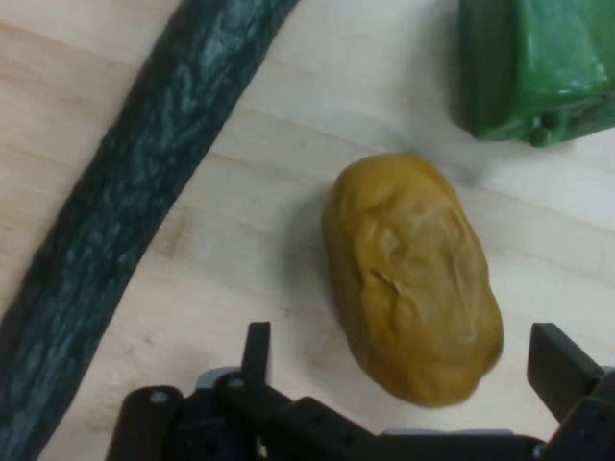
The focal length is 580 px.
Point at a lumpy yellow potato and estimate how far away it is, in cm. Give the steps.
Position in the image: (419, 312)
Edge pixels: (378, 156), (444, 405)
Size in the image = √((444 - 378)² + (405 - 156)²) = 258 px
Physical size ≈ 8.9 cm
Depth = focal length × physical size / size in the image = 580 × 8.9 / 258 = 20.0 cm
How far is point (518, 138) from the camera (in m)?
0.253
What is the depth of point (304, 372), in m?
0.238
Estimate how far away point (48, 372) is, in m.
0.198
